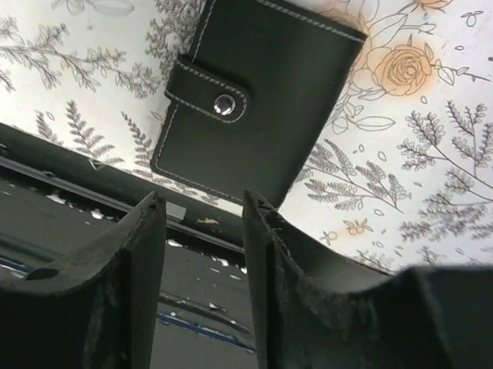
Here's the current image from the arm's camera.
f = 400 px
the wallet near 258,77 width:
8.1 cm
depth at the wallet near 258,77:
19.0 cm
